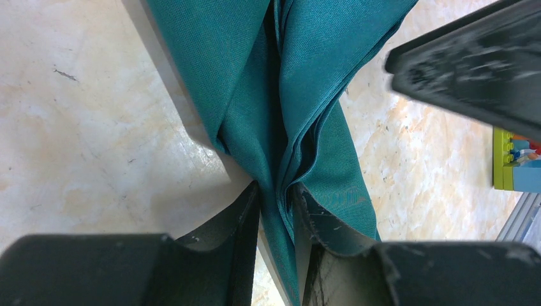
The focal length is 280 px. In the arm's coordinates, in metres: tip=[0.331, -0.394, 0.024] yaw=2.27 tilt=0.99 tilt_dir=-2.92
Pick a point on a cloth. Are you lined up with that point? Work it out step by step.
Cloth: pixel (269, 57)
Going straight down, the gripper lands at: (275, 188)
Gap right in the picture ≈ -0.007 m
Gap up in the picture ≈ 0.068 m
Picture right, in the arm's axes = (cos(yaw), sin(yaw)) = (cos(2.27), sin(2.27)) = (-0.644, 0.765)
Picture up, in the arm's axes = (-sin(yaw), cos(yaw)) = (-0.765, -0.644)
Move = gap right × picture right + gap up × picture up = -0.007 × (-0.644, 0.765) + 0.068 × (-0.765, -0.644) = (-0.048, -0.049) m
New position = tip + move = (0.331, -0.394) + (-0.048, -0.049) = (0.283, -0.443) m
Length of the move = √((-0.048)² + (-0.049)²) = 0.069 m
Lined up (within 0.02 m)? 0.069 ≥ 0.02, so no
